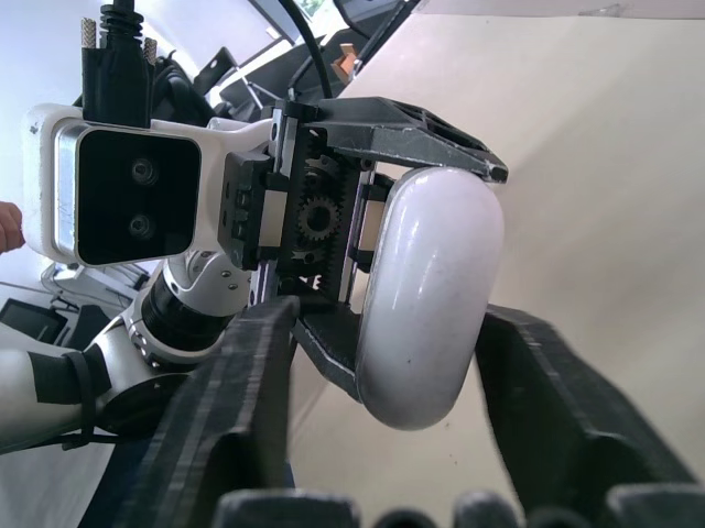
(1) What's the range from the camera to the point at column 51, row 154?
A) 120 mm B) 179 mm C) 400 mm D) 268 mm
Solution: A)
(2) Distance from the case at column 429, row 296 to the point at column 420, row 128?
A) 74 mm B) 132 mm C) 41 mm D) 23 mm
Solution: C)
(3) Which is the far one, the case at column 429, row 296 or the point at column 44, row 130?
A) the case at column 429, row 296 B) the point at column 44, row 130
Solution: B)
